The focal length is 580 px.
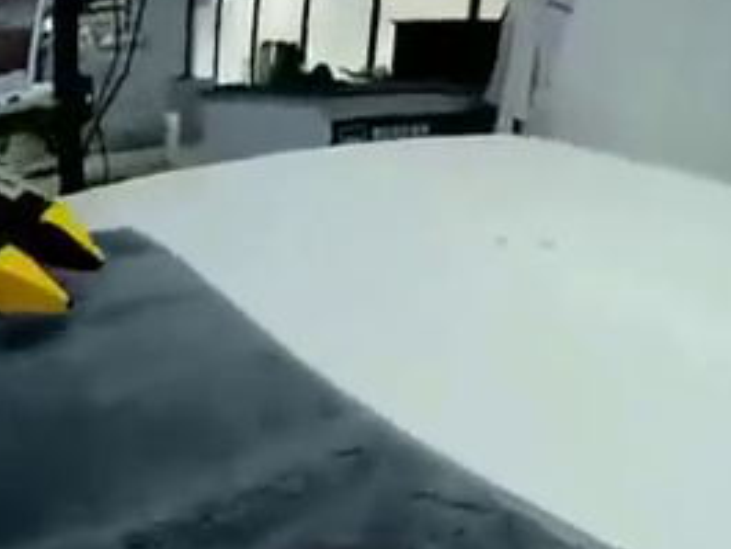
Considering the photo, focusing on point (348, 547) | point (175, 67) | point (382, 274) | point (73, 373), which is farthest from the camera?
point (175, 67)

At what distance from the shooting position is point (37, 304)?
0.26 metres

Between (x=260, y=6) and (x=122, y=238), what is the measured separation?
5994 mm

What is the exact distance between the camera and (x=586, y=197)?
1.931 ft

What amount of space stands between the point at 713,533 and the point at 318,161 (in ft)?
2.19

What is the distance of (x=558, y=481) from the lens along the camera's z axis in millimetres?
175

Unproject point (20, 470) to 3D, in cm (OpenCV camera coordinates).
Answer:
(-12.8, 6.1, 17.4)

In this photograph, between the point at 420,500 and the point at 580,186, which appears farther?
the point at 580,186

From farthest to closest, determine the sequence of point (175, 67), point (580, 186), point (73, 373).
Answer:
1. point (175, 67)
2. point (580, 186)
3. point (73, 373)

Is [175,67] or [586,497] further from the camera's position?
[175,67]

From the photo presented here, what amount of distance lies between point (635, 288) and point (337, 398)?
22.1 cm

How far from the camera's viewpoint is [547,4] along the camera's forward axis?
235.3 centimetres

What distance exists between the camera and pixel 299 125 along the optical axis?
7.764 ft

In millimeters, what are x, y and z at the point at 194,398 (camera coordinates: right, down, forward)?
(-68, 45, 219)

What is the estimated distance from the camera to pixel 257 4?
5.68 metres

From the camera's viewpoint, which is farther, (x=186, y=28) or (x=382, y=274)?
(x=186, y=28)

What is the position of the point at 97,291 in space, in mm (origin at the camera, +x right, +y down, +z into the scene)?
(-162, 4, 326)

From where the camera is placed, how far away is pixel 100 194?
634 millimetres

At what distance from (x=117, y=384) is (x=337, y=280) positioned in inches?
6.22

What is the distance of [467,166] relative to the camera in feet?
2.37

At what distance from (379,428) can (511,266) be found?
0.20 m

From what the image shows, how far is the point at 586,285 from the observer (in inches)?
13.53

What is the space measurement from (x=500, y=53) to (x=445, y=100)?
12.82 inches
